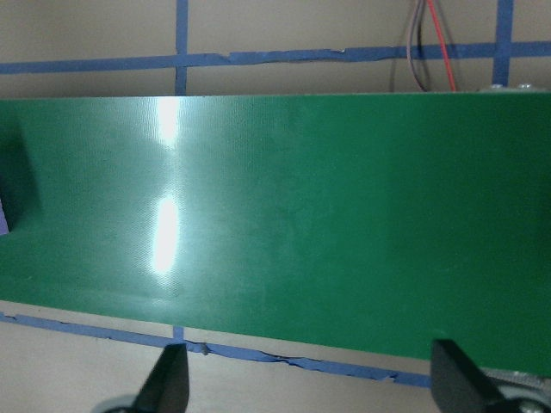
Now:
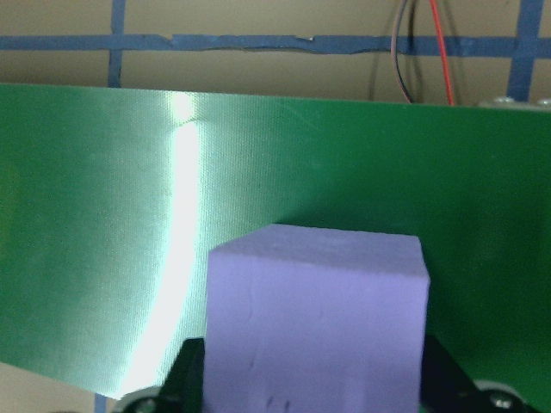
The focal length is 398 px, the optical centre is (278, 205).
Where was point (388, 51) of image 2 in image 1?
[403, 57]
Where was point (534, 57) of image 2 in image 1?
[509, 56]
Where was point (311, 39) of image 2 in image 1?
[343, 51]
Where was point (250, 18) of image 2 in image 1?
[293, 37]
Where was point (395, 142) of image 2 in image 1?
[426, 119]
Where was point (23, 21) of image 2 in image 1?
[96, 47]
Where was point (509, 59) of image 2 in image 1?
[491, 59]
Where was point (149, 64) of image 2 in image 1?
[210, 77]
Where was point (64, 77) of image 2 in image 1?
[135, 91]
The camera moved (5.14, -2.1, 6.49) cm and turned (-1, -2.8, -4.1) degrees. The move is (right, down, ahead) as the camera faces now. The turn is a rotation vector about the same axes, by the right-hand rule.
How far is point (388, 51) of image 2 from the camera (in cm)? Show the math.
Same point in image 1: (403, 57)
Lens distortion: small
Without the rotation = (403, 57) rotated by (1, 2.8, 4.1) degrees = (436, 57)
Parallax in x = 436 − 388 = 48 px
Pixels from centre = 436 − 278 = 158 px
Depth = (focal length × move right − pixels from centre × move ahead) ÷ parallax = (398 × 5.14 − 158 × 6.49) ÷ 48 = (2045.72 − 1025.42) ÷ 48 = 1020.3 ÷ 48 = 21.3 cm
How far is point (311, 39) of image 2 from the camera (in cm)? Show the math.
Same point in image 1: (343, 51)
Lens distortion: small
Without the rotation = (343, 51) rotated by (1, 2.8, 4.1) degrees = (375, 47)
Parallax in x = 375 − 311 = 64 px
Pixels from centre = 375 − 278 = 97 px
Depth = (focal length × move right − pixels from centre × move ahead) ÷ parallax = (398 × 5.14 − 97 × 6.49) ÷ 64 = (2045.72 − 629.53) ÷ 64 = 1416.19 ÷ 64 = 22.1 cm
